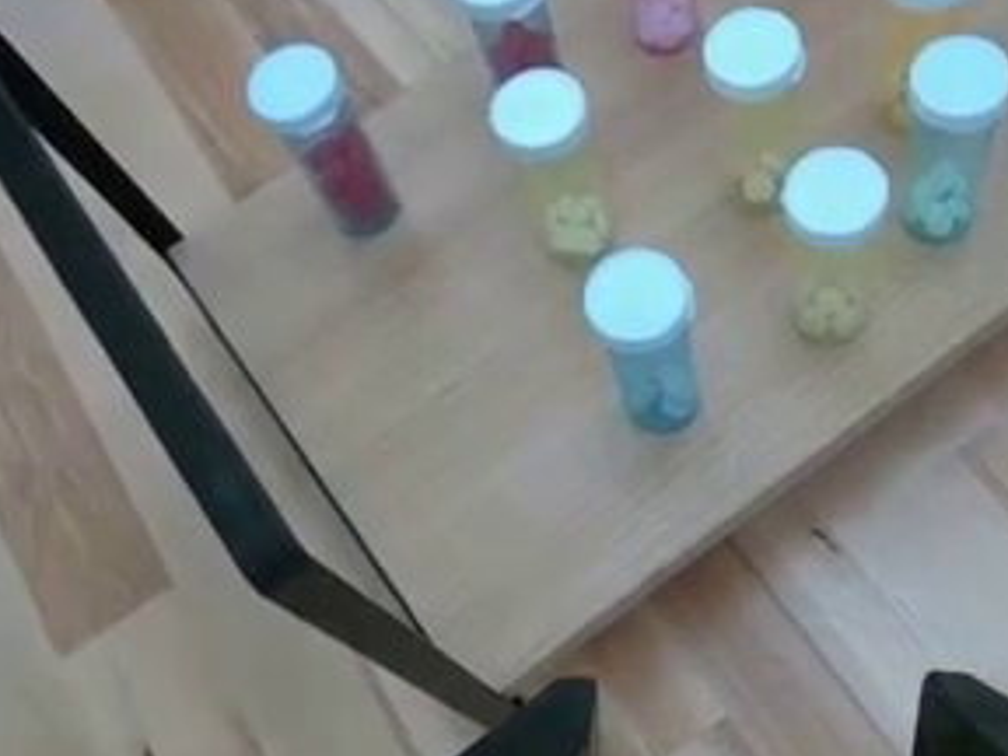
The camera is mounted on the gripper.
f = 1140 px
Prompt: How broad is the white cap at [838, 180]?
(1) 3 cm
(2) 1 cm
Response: (1)

